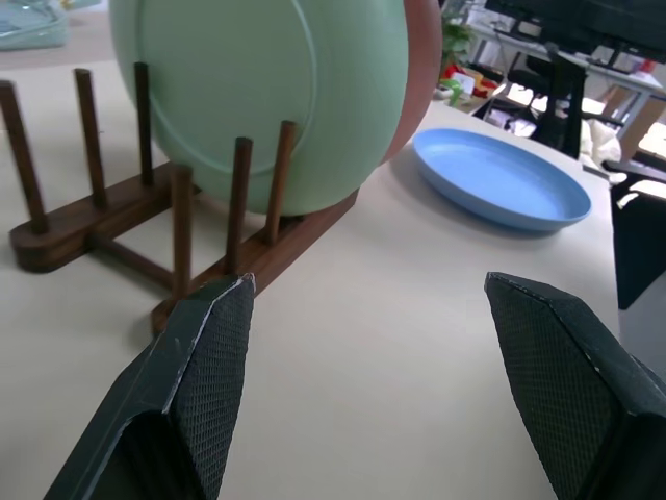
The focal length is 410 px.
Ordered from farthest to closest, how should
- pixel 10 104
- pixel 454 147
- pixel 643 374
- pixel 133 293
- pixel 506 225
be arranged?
pixel 454 147 → pixel 506 225 → pixel 133 293 → pixel 10 104 → pixel 643 374

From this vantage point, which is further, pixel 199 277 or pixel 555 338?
pixel 199 277

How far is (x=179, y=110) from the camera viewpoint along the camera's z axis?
0.799ft

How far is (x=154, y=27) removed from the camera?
222mm

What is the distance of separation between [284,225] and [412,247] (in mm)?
109

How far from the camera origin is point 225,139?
9.42 inches

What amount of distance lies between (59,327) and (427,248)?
0.250m

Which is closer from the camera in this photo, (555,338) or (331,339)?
(555,338)

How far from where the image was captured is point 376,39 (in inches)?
7.32

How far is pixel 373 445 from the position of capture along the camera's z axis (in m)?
0.185

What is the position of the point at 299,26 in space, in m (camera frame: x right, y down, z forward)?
(-0.016, -0.105, 0.189)

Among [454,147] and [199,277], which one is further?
[454,147]

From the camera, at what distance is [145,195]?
0.876ft

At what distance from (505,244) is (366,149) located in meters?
0.206

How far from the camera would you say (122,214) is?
25.2 centimetres

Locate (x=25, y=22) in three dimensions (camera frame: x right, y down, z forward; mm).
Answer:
(-364, -273, 478)

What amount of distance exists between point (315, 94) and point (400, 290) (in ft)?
0.462

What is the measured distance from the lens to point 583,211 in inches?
16.39

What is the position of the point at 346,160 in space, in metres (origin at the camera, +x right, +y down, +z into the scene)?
(0.007, -0.050, 0.222)

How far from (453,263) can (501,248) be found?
0.212 ft

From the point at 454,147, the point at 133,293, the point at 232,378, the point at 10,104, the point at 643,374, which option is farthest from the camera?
the point at 454,147

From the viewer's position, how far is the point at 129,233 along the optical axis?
25.8 cm
